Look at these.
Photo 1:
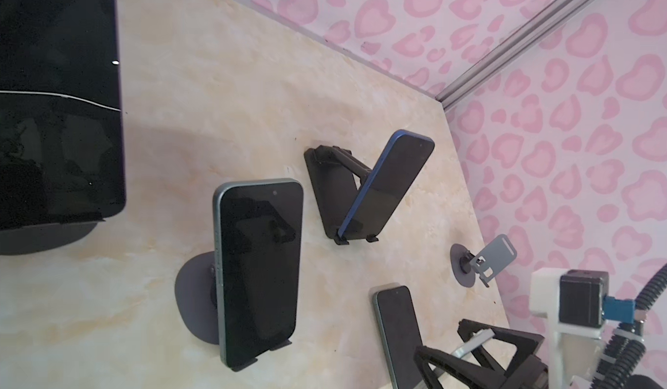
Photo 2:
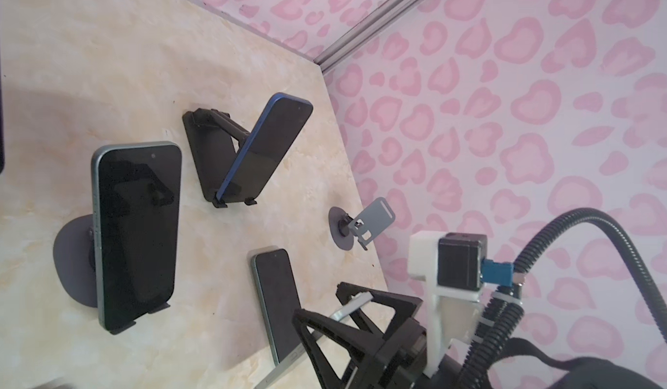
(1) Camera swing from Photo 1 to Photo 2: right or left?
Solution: Right
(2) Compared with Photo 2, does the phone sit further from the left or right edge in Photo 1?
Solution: Left
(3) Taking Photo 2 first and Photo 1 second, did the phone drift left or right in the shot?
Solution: Right
